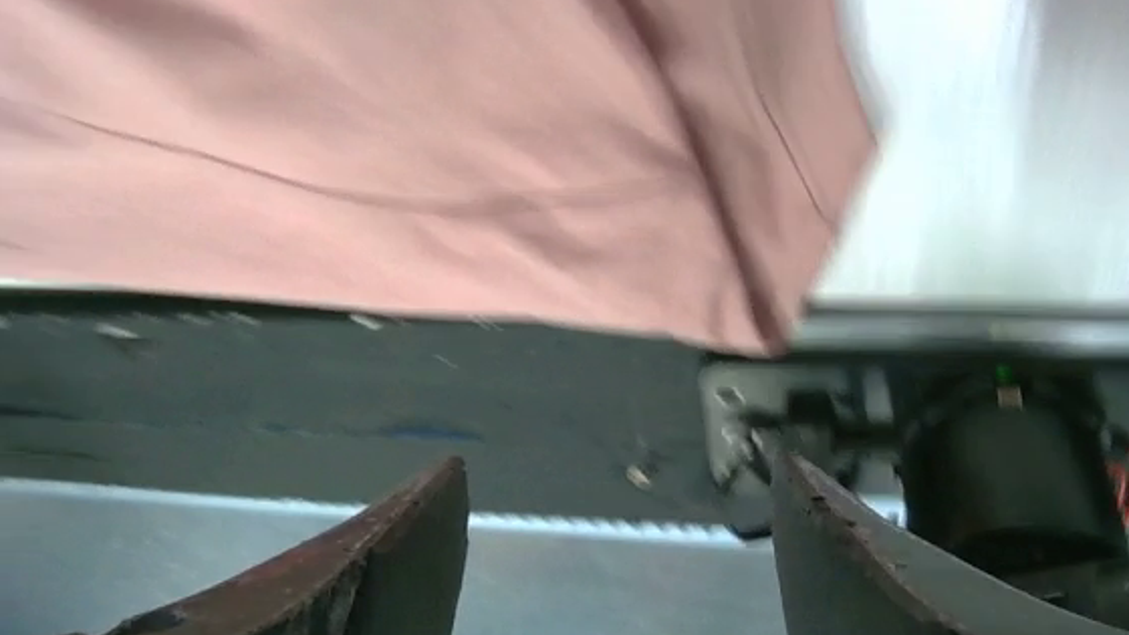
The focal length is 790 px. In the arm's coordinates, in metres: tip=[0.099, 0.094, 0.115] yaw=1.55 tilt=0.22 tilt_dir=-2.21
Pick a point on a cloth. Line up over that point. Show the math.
Cloth: pixel (553, 97)
Where the gripper would land: (694, 183)
Error right in the picture ≈ -0.040 m
Error up in the picture ≈ 0.020 m
Picture right, in the arm's axes = (cos(yaw), sin(yaw)) = (cos(1.55), sin(1.55)) = (0.021, 1.000)
Picture up, in the arm's axes = (-sin(yaw), cos(yaw)) = (-1.000, 0.021)
Move = error right · picture right + error up · picture up = -0.040 · (0.021, 1.000) + 0.020 · (-1.000, 0.021) = (-0.021, -0.040) m
Target = tip + move = (0.099, 0.094) + (-0.021, -0.040) = (0.078, 0.054) m
Distance to move = √((-0.021)² + (-0.040)²) = 0.045 m
Already lined up (within 0.02 m)? 0.045 ≥ 0.02, so no
